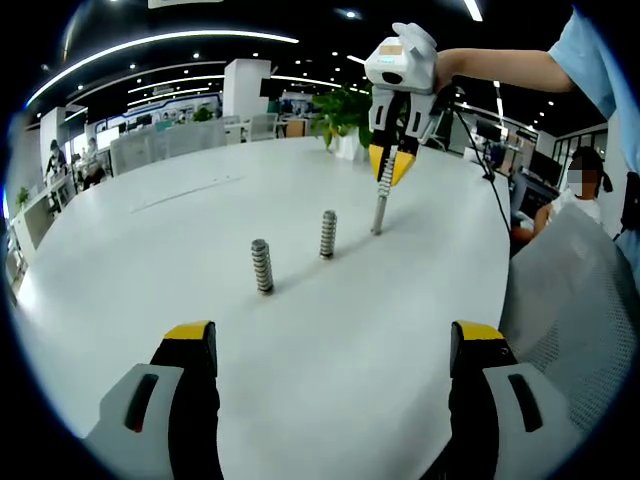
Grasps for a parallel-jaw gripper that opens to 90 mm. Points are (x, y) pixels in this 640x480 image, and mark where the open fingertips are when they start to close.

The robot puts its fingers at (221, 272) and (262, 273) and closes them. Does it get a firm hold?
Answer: No

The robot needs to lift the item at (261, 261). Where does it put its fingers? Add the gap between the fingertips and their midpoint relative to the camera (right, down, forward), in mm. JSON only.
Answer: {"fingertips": [[242, 269], [284, 271]], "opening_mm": 39, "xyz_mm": [-58, 33, 183]}

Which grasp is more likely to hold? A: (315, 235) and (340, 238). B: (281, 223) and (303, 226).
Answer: A

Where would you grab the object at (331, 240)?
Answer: [[312, 242], [342, 232]]

